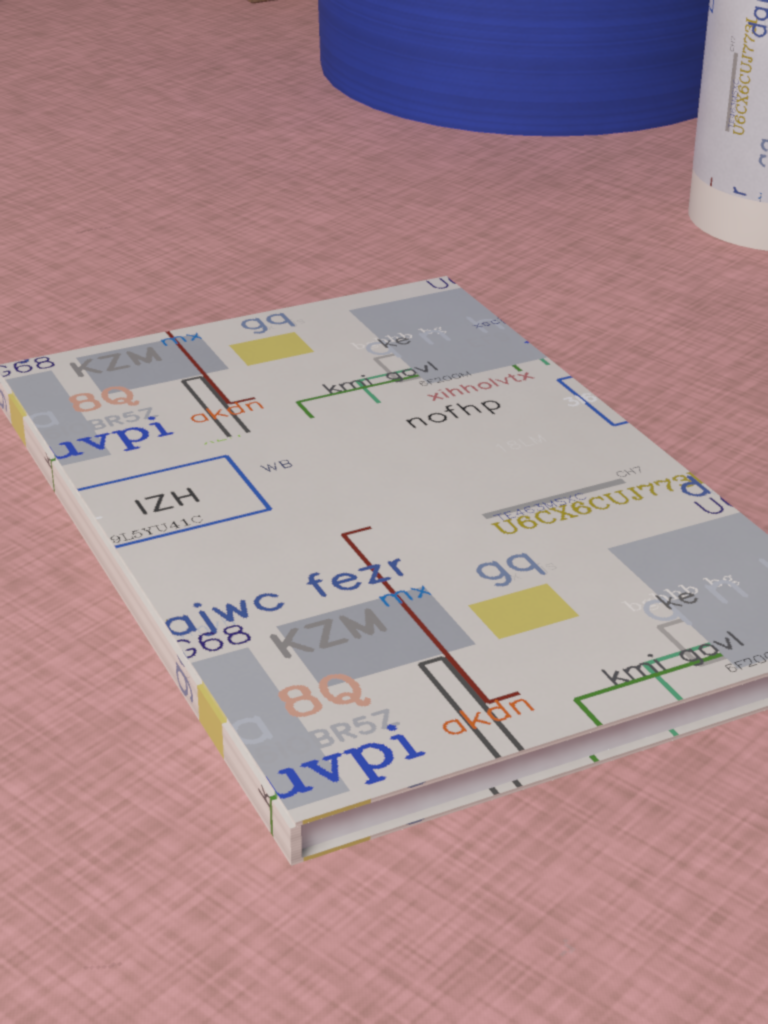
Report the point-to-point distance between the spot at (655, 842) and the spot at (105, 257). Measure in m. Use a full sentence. The distance separating the spot at (655, 842) and the spot at (105, 257) is roughly 0.284 meters.
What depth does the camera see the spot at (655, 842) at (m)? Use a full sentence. From the viewpoint of this photo, the spot at (655, 842) is 0.311 meters away.
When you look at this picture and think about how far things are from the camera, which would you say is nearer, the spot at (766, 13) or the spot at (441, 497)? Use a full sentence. Looking at the spot at (766, 13) and the spot at (441, 497), what sits nearer the lens is the spot at (441, 497).
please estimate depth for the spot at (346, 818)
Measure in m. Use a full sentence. In camera coordinates, the spot at (346, 818) has a depth of 0.308 meters.
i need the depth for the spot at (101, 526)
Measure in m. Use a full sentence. The camera is separated from the spot at (101, 526) by 0.380 meters.
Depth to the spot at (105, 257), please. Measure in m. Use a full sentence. The distance between the lens and the spot at (105, 257) is 0.524 meters.
